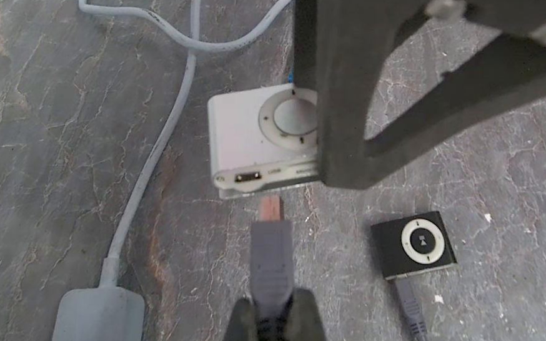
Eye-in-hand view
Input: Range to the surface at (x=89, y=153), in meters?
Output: 0.329
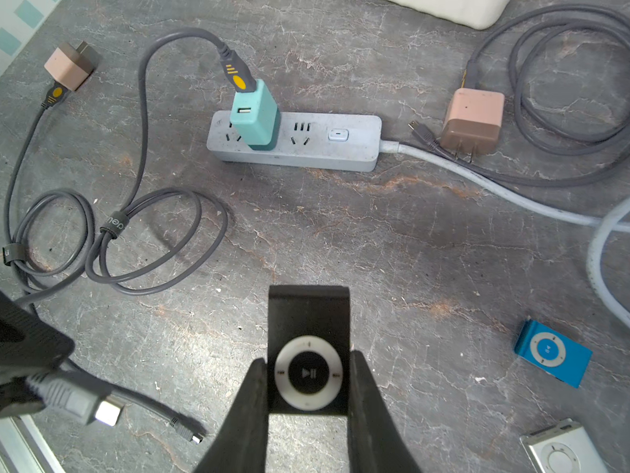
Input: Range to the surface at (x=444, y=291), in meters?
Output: 0.236
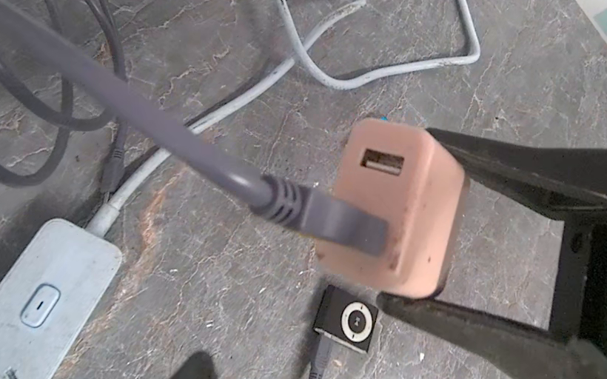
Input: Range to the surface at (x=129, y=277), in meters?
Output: 0.328
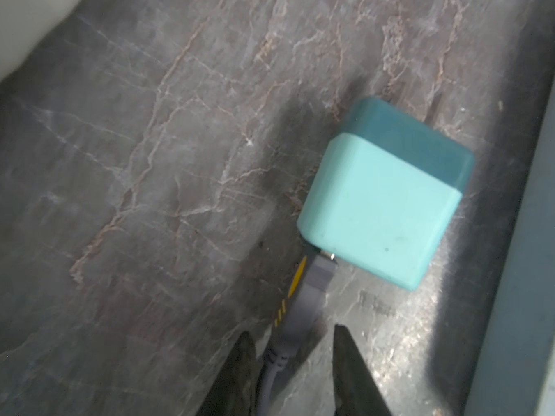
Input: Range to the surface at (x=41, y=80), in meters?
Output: 0.098
